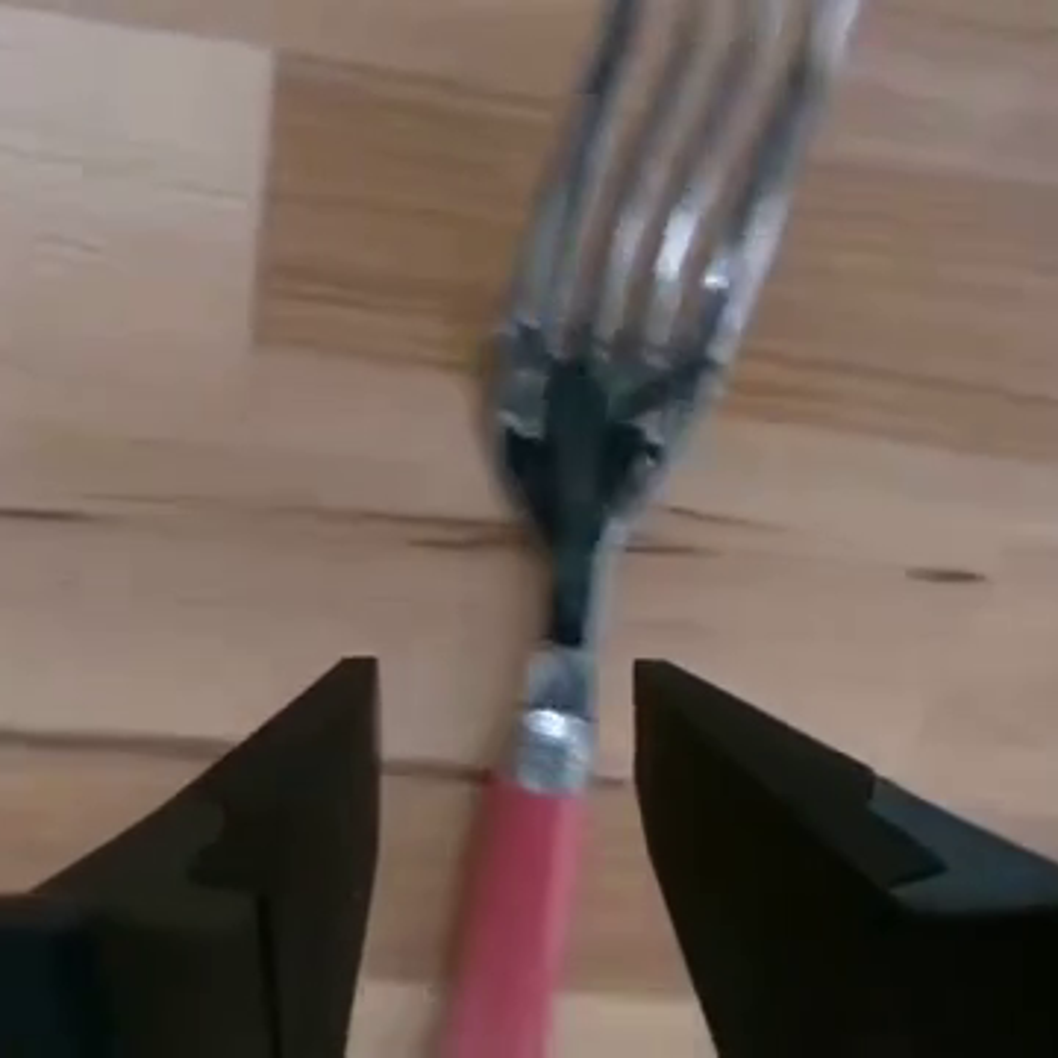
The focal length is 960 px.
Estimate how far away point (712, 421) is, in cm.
11.7
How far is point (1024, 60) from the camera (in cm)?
10.2
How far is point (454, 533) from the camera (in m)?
0.12
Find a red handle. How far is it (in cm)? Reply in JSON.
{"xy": [512, 944], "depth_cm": 14.5}
